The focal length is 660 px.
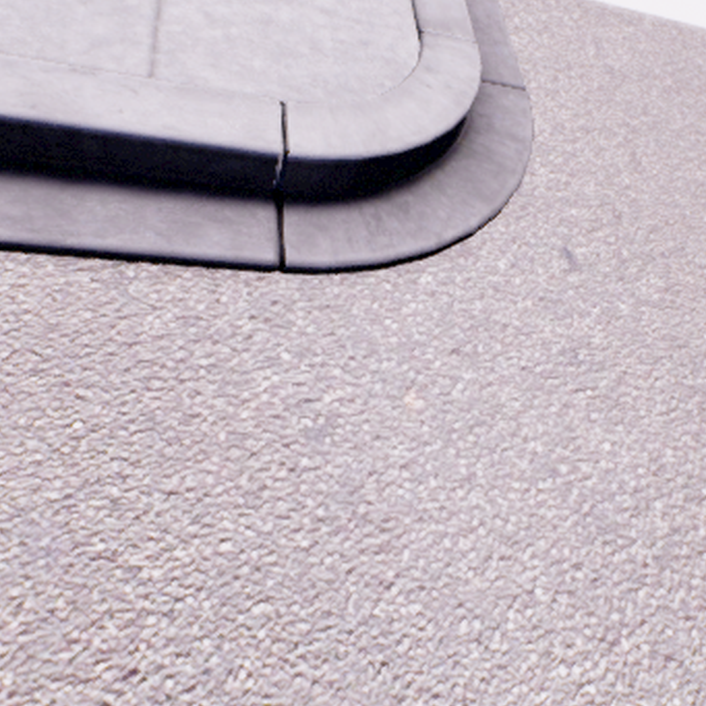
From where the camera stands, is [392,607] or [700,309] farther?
[700,309]

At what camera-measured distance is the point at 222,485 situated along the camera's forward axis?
2.29m

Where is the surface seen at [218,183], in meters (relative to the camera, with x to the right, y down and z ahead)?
(-0.54, -0.71, 2.90)

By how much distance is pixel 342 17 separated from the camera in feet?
11.2

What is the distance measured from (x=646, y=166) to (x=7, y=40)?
325 centimetres

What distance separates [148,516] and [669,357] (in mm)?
2371

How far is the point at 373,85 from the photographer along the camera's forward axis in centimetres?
318

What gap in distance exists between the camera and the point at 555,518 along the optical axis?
96.6 inches

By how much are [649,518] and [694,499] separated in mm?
264

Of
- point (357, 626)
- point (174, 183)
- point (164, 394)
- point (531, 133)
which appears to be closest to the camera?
point (357, 626)

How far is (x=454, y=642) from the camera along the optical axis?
2.14 metres

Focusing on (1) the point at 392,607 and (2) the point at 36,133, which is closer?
(1) the point at 392,607

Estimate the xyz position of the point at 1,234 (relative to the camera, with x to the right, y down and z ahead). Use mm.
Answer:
(-1235, -418, 2559)

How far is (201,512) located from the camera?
2.23 metres

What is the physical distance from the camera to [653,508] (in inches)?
101

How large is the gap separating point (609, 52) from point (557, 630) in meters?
3.87

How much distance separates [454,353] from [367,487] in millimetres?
729

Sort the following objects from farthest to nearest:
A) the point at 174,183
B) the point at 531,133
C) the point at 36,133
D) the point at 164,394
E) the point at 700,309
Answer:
the point at 531,133, the point at 700,309, the point at 174,183, the point at 36,133, the point at 164,394

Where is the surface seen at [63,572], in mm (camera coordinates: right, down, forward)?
(-835, 649, 2062)

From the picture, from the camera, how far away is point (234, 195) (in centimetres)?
289

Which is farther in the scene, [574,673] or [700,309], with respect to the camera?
[700,309]

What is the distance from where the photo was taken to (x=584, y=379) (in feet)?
9.31

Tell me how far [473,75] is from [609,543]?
2.38 m
